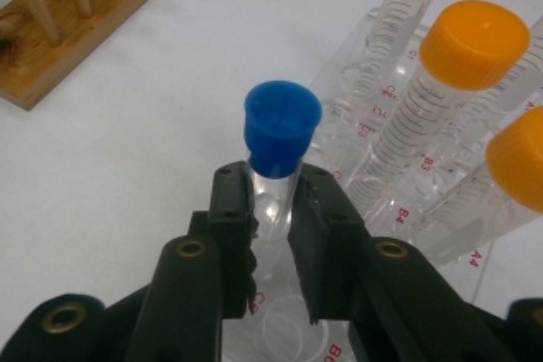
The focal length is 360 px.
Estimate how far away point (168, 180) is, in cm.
19.9
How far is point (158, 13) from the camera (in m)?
0.267
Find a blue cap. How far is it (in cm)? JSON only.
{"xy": [282, 106], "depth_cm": 6.3}
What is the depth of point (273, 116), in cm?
6.3
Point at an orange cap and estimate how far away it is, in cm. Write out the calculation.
Location: (474, 46)
Opposite edges: (448, 84), (499, 7)
Apparent span = sqrt((499 - 448)^2 + (84 - 7)^2) = 92 px
True span: about 2.1 cm
Depth = focal length * true span / apparent span = 360 * 2.1 / 92 = 8.2 cm
